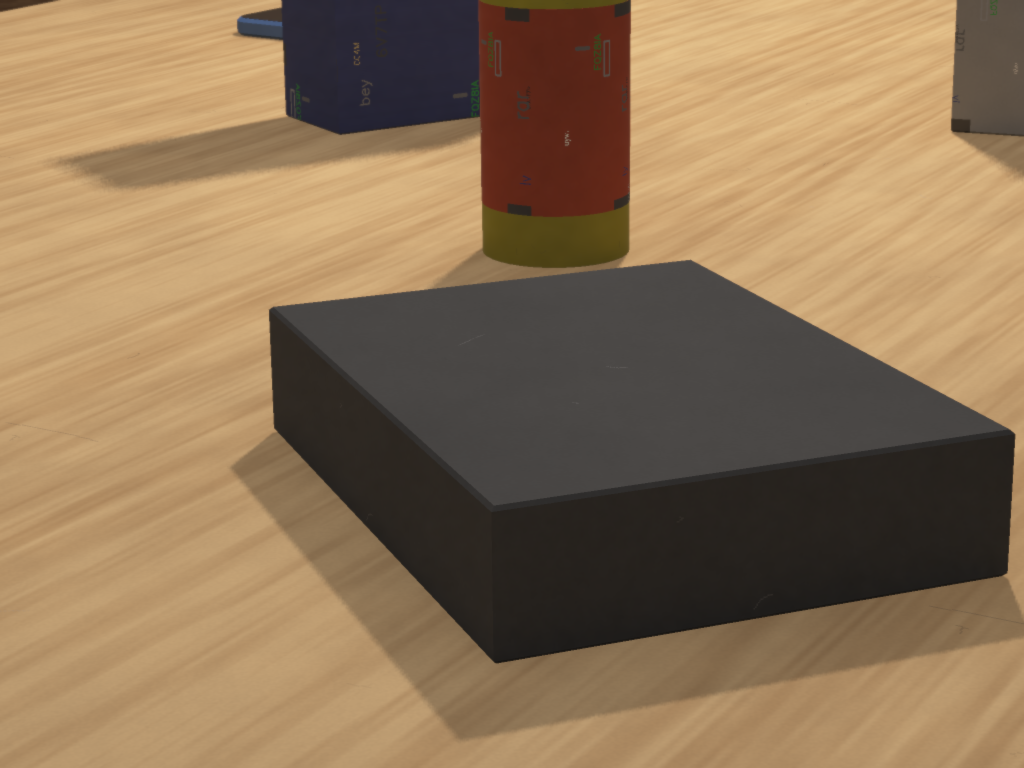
(1) Find the depth of the box at (633, 454). Answer in centimetres. A rough figure will do.
Solution: 43
(2) distance camera the spot at (878, 526)
Answer in centimetres. A rough figure will do.
Solution: 43
(3) How far from the camera would you say the spot at (431, 251) is in centimetres? A rough figure will do.
Solution: 69
(4) what is the distance from camera to the spot at (299, 400) minus the distance to the spot at (799, 516)
Answer in centimetres. A rough figure will do.
Solution: 8
(5) In three-dimensional space, how far apart are the spot at (299, 400) and the box at (633, 454) in centimetres? A rough figure will do.
Solution: 11
